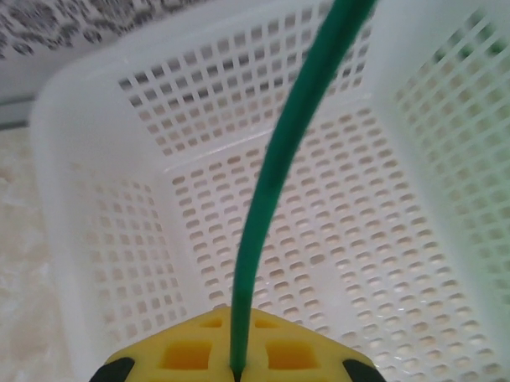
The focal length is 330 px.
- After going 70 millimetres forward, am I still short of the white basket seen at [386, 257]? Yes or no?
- Yes.
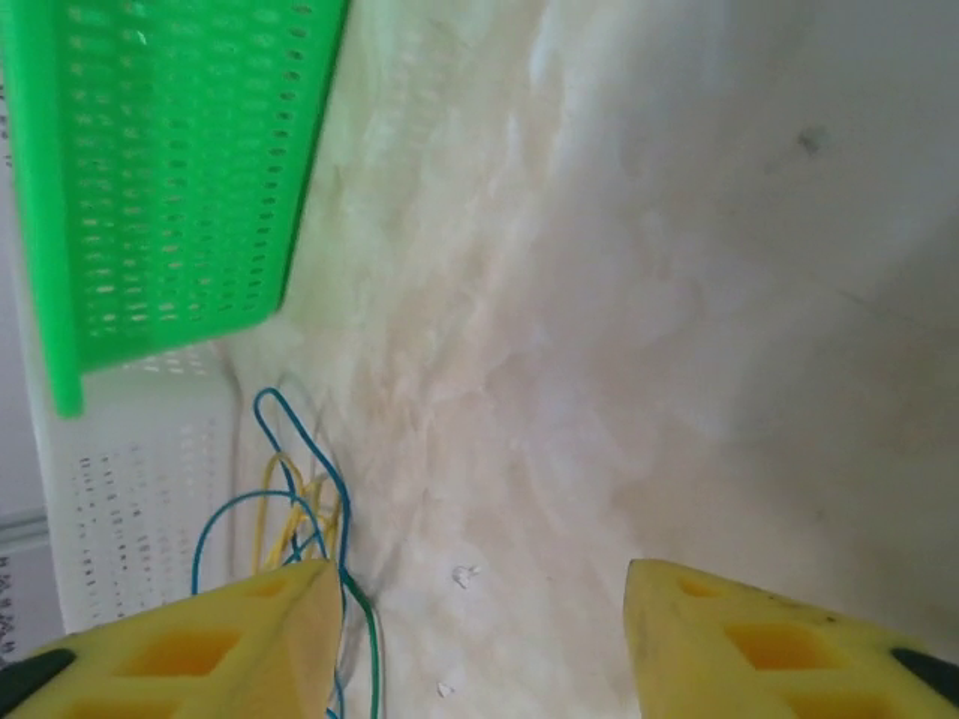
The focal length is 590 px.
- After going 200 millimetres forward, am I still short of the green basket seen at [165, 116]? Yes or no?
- No.
